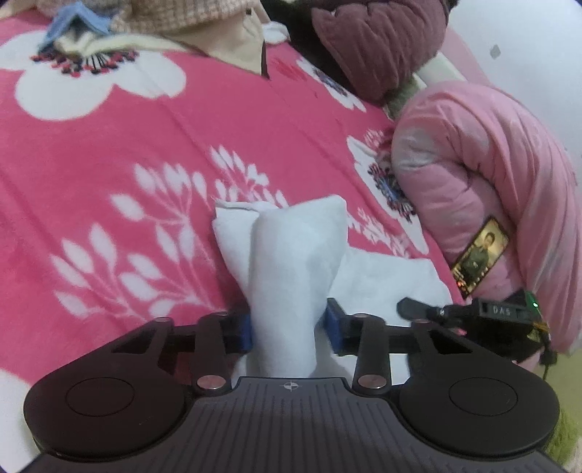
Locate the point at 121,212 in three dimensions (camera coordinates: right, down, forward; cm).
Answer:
(-9.7, -1.6, 13.1)

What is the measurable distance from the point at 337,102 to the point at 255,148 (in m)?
0.408

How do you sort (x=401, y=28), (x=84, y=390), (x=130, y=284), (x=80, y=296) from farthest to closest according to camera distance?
(x=401, y=28) > (x=130, y=284) > (x=80, y=296) > (x=84, y=390)

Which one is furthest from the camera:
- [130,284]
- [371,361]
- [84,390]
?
[130,284]

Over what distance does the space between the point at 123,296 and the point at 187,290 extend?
0.119 ft

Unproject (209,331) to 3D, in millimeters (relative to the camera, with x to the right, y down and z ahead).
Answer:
(-29, 32, 88)

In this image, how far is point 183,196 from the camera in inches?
6.48

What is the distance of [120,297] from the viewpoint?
0.112 m

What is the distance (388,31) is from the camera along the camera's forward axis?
0.603m

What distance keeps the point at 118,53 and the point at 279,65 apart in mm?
355

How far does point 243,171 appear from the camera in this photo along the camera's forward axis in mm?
215

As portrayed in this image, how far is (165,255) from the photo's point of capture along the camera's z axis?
5.47 inches

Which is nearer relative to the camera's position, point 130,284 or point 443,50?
point 130,284

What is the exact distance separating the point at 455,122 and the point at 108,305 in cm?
48.1

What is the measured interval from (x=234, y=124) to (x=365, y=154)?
29.4 cm

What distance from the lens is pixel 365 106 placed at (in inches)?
28.54

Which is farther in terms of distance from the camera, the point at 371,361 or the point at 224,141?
the point at 224,141

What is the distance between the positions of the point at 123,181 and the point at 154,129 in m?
0.059

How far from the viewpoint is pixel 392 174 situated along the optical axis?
0.487m

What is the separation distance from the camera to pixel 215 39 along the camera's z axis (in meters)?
0.288

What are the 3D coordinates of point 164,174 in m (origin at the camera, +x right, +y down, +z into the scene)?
(-0.085, -0.043, 0.163)

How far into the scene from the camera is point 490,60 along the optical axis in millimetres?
866

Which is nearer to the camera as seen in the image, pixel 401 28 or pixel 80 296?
pixel 80 296
